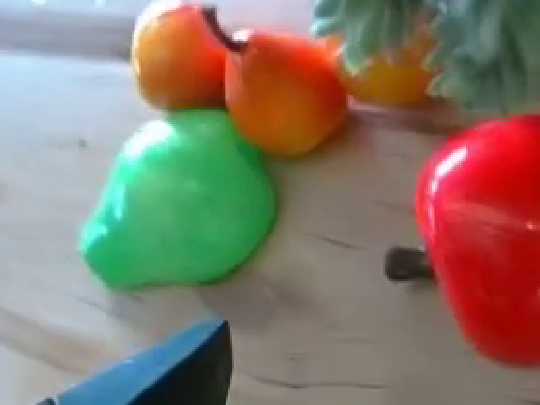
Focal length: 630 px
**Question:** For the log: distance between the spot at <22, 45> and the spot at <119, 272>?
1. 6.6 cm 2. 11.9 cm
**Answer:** 2

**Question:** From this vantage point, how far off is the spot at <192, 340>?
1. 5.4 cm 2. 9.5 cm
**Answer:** 2

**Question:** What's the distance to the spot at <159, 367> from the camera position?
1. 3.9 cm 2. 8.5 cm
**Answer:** 2

